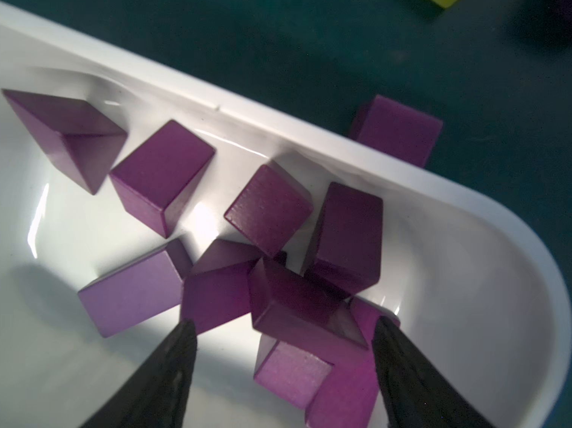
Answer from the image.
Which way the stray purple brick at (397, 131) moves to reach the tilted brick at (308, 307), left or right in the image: left.
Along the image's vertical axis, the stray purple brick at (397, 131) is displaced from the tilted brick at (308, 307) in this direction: up.
